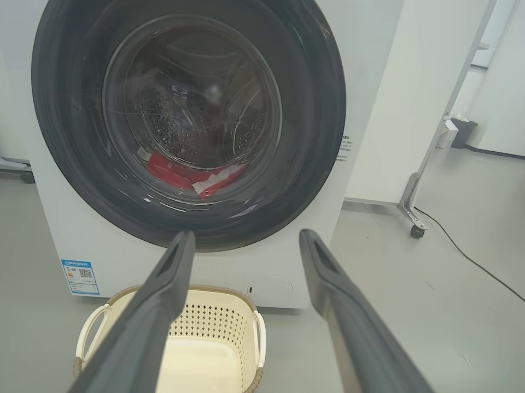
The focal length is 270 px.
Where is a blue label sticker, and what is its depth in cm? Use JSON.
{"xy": [78, 269], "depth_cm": 53.0}
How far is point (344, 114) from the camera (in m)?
0.354
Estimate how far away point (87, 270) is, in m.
0.532
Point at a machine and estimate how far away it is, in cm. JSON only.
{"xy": [194, 100], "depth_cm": 43.4}
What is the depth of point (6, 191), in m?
0.862
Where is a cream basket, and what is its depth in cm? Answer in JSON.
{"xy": [214, 355], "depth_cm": 49.5}
